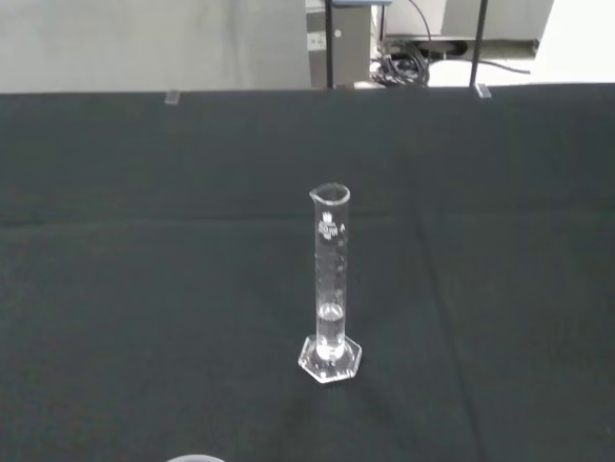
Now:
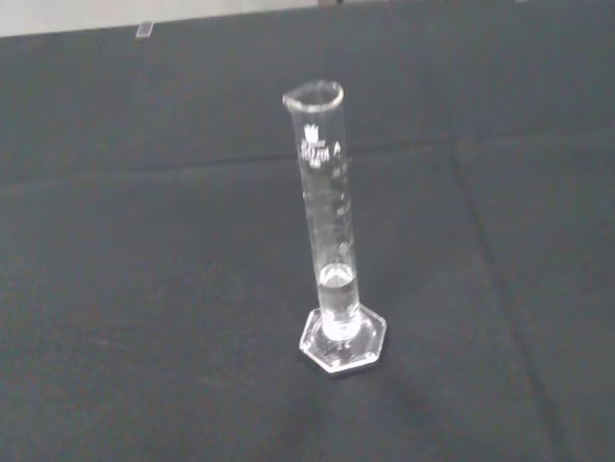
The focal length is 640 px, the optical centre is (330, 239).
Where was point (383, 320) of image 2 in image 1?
[360, 347]
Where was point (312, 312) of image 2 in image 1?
[308, 337]
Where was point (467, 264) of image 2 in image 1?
[423, 310]
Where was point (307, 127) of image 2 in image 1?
[324, 213]
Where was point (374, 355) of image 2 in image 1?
[352, 372]
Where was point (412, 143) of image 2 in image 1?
[388, 213]
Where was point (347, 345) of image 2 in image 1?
[333, 364]
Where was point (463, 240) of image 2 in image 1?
[421, 292]
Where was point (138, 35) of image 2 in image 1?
[167, 101]
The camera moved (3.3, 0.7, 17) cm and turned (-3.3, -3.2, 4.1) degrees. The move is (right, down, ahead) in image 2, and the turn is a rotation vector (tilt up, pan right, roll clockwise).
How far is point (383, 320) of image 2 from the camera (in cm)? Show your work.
In image 1: (360, 347)
Lens distortion: small
Corrected for the turn = (360, 347) rotated by (3.3, 3.2, -4.1) degrees = (402, 306)
Parallax in x = 402 - 383 = 19 px
Pixels from centre = 402 - 330 = 72 px
Depth = (focal length * move right - pixels from centre * move ahead) / parallax = (640 * 3.3 - 72 * 17) / 19 = (2112 - 1224) / 19 = 888 / 19 = 46.7 cm
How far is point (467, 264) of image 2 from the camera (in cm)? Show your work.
In image 1: (423, 310)
Lens distortion: small
Corrected for the turn = (423, 310) rotated by (3.3, 3.2, -4.1) degrees = (463, 265)
Parallax in x = 463 - 467 = -4 px, too small to triangulate
Depth: about 49.8 cm
